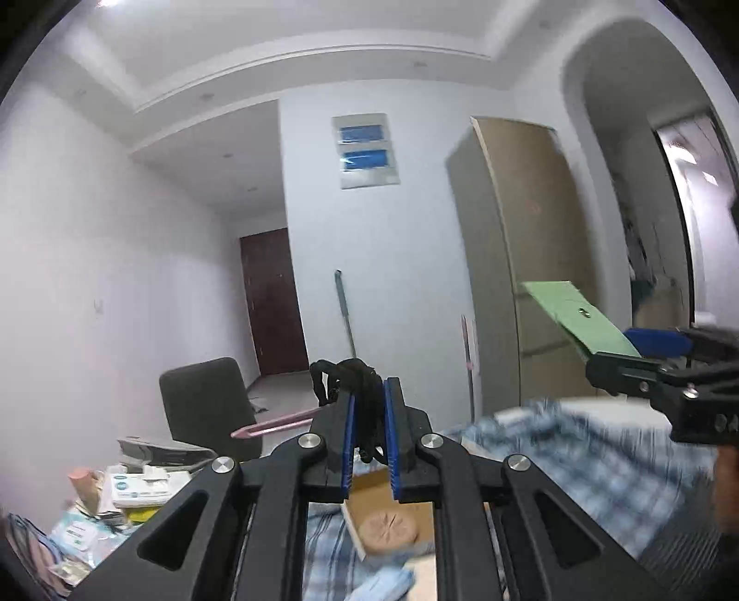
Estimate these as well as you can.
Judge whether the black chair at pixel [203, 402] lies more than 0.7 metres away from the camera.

yes

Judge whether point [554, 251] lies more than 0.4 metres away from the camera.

yes

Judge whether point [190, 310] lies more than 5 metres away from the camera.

no

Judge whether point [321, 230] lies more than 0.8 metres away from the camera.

yes

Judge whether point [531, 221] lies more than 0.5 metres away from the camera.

yes

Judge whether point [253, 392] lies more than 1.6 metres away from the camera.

yes

